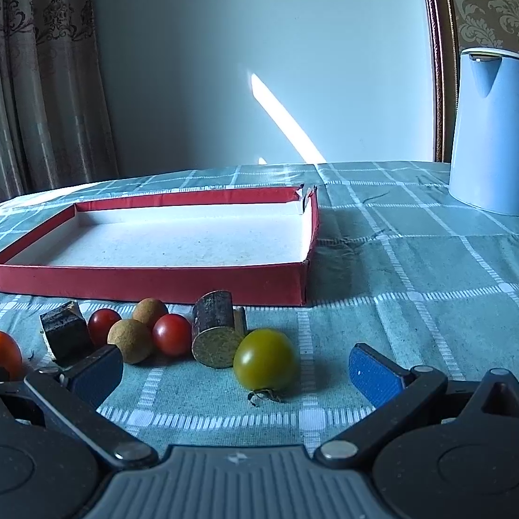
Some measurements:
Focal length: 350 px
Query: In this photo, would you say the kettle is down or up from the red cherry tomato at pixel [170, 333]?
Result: up
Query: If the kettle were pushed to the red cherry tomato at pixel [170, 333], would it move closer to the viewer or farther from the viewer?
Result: closer
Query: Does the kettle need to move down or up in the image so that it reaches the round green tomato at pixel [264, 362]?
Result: down
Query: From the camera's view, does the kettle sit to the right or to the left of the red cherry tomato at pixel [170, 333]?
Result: right
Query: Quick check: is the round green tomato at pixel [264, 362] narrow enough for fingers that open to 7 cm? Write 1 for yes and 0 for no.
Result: 1
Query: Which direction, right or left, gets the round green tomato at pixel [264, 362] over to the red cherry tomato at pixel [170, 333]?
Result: left
